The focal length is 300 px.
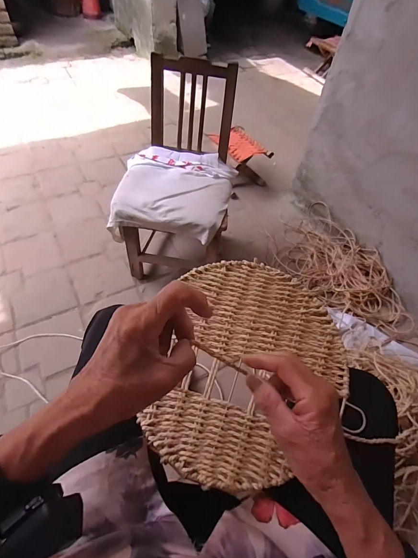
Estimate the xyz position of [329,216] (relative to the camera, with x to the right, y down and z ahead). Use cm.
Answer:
(52.6, -27.6, 133.6)

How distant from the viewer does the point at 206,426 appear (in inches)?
14.66

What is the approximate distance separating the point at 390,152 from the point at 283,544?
1090 millimetres

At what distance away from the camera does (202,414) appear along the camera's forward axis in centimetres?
37.8

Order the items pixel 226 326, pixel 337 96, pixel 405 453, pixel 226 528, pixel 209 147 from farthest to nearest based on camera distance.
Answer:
pixel 209 147, pixel 337 96, pixel 405 453, pixel 226 326, pixel 226 528

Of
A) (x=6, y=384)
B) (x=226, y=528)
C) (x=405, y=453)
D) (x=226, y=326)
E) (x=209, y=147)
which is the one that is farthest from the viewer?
(x=209, y=147)

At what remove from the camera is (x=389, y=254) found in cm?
117.3

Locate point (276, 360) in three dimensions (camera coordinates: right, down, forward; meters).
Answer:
(0.066, 0.078, 0.293)

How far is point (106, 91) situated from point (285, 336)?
2.253m

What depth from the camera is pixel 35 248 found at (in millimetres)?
1191

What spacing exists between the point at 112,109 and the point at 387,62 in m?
1.576

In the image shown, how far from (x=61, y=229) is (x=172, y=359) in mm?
1224

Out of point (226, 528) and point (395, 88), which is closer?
point (226, 528)

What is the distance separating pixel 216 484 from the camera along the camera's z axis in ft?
1.148

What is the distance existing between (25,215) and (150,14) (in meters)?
1.907

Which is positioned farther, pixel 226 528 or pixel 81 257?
pixel 81 257

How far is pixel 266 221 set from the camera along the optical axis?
1.431 m

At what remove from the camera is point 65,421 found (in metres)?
0.220

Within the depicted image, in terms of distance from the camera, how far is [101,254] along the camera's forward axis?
1.185 meters

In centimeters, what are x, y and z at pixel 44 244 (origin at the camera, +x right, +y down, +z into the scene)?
(-65.5, -13.9, 120.8)

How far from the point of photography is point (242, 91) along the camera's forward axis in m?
2.399

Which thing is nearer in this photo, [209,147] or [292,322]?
[292,322]

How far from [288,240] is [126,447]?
1.146 meters
